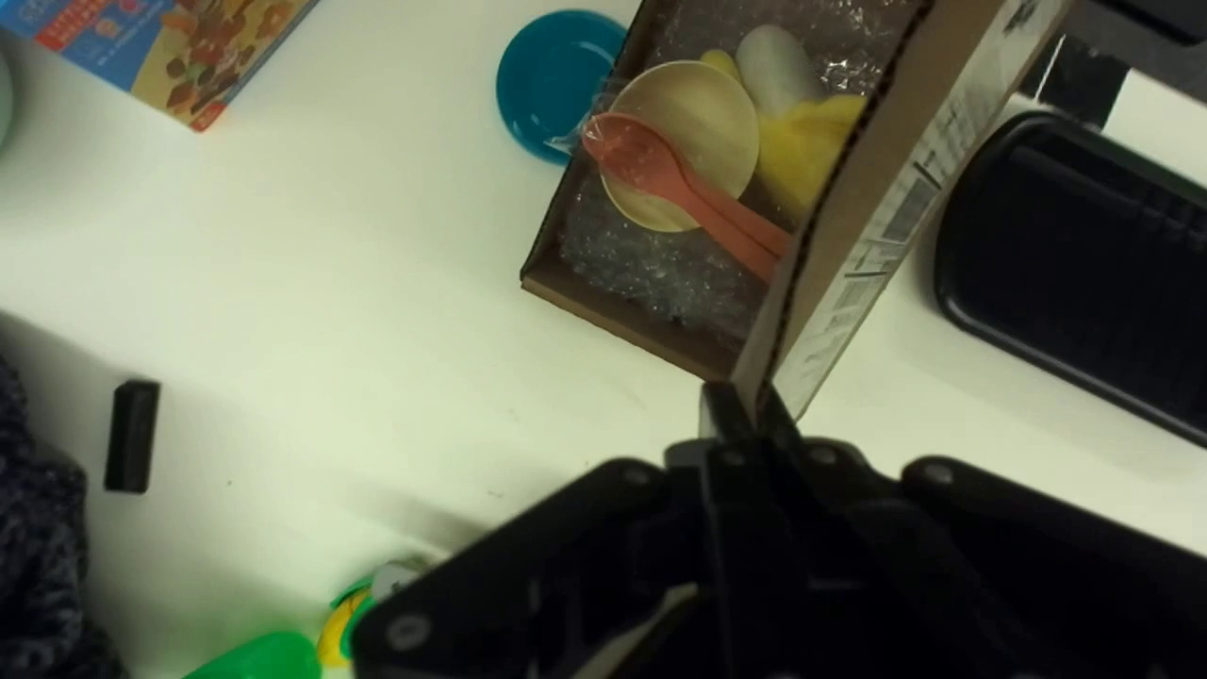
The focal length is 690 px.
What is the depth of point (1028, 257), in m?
0.439
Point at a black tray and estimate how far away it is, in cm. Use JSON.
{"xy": [1070, 256], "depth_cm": 44.1}
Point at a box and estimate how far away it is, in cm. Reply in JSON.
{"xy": [177, 50], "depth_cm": 36.9}
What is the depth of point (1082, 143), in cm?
44.0
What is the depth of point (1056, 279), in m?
0.440
